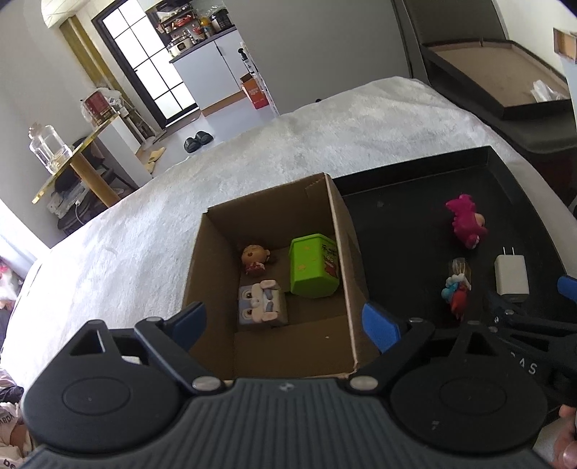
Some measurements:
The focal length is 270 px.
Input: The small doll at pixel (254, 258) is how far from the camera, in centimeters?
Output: Around 32.2 cm.
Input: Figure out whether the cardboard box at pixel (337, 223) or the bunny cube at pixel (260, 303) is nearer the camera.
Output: The cardboard box.
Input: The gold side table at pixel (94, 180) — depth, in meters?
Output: Around 0.945 m.
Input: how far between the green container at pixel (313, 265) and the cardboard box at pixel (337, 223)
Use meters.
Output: Around 0.054 m.
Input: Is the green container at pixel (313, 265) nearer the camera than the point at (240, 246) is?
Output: Yes.
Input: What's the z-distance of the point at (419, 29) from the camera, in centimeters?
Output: Around 50.5 cm.
